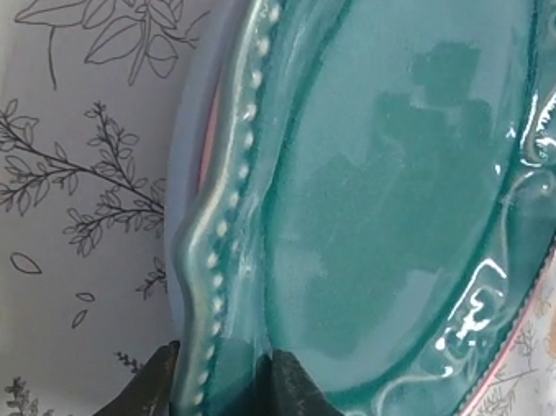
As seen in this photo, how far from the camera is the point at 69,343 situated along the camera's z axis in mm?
149

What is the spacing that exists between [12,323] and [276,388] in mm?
64

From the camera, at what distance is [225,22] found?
113 mm

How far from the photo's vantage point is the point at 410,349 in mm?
217

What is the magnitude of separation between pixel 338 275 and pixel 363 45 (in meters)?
0.062

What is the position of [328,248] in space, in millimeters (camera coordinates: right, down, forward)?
(14, 11, 180)

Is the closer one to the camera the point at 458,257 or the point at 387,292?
the point at 387,292

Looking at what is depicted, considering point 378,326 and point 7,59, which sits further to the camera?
point 378,326

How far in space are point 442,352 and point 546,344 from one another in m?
0.189

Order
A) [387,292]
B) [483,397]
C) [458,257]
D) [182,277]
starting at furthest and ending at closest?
1. [483,397]
2. [458,257]
3. [387,292]
4. [182,277]

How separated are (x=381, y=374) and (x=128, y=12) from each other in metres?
0.133

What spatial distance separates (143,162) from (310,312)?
62 millimetres

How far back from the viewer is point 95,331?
15.4 cm

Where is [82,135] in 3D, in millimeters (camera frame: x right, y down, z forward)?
(-45, -17, 147)

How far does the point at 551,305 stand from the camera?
37.6cm

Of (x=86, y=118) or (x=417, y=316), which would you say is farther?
(x=417, y=316)

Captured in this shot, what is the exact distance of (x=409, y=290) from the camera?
21.2cm

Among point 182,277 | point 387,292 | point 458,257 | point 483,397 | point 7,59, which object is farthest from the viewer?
point 483,397

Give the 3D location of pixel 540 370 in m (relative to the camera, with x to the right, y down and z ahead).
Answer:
(0.156, 0.097, 0.382)

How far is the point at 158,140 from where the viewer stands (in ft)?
0.534

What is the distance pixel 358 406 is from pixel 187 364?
10.0 cm

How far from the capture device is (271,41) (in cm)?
11.3

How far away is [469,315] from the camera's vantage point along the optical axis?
0.762 ft
